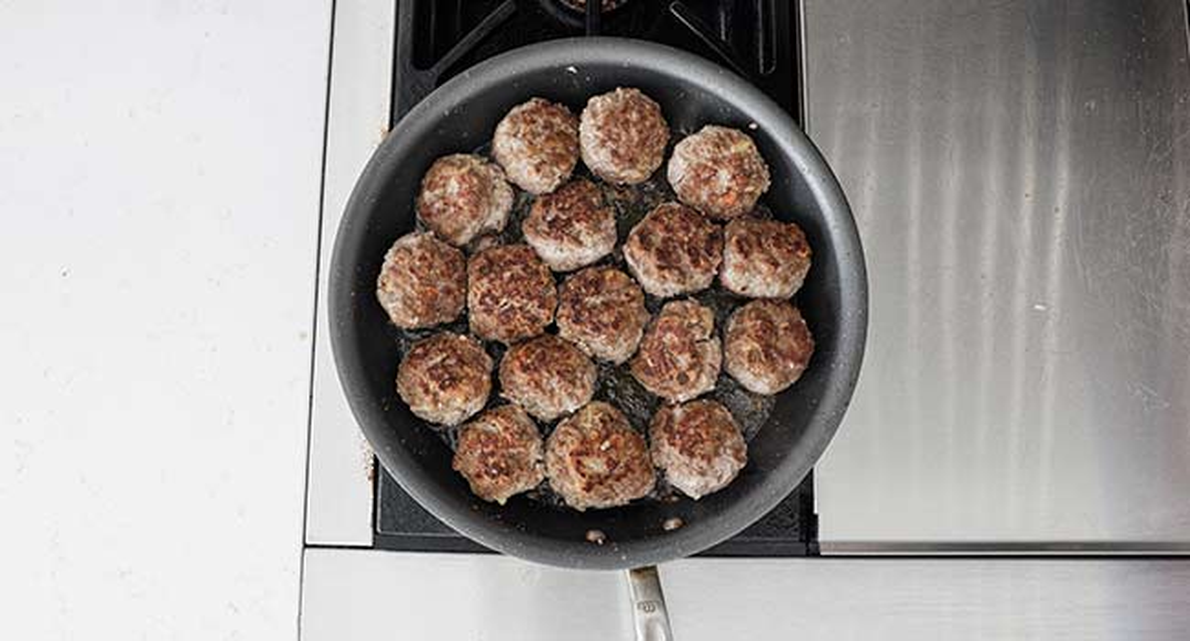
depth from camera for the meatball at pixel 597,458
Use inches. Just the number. 37.1
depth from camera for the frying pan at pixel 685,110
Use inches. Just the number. 39.1
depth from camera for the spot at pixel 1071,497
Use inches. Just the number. 43.5
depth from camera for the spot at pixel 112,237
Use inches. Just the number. 44.2
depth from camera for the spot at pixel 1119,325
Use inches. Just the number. 44.6
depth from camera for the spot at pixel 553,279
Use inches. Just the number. 38.7
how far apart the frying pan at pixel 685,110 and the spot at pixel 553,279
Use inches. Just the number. 5.3
